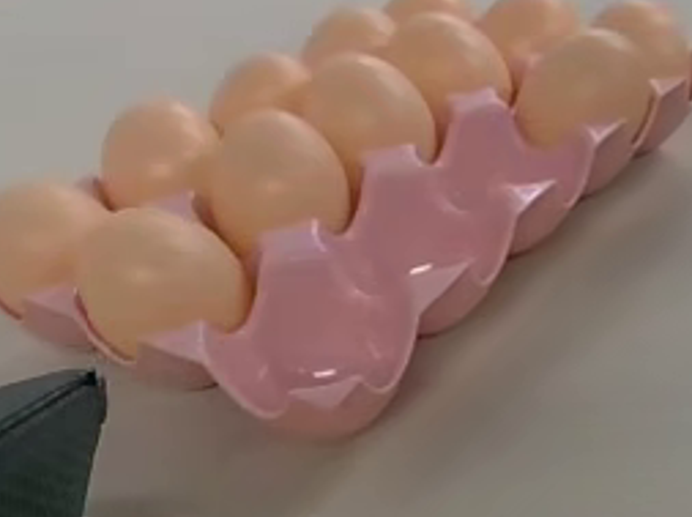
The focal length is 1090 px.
Question: Does the pale orange egg need to move down or up in the image so that it reaches the pink egg carton @ (318,356)?
a) down b) up
Answer: a

Question: Given a maximum jaw aperture of 2.2cm, is the pale orange egg narrow enough to be grasped between the jaws?
a) Yes b) No
Answer: b

Question: Someone wants to drag the pink egg carton @ (318,356) to the pale orange egg. Do they drag it right or left in the picture?
a) left b) right
Answer: a

